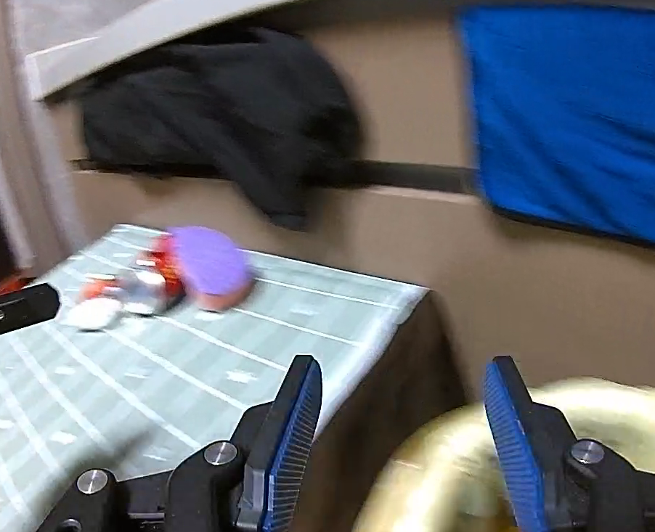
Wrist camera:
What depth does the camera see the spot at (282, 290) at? 47.0 cm
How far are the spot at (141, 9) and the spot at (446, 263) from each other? 47.9 cm
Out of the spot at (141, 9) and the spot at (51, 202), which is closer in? the spot at (141, 9)
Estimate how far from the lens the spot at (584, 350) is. 35.5 cm
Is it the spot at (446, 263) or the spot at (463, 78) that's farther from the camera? the spot at (446, 263)
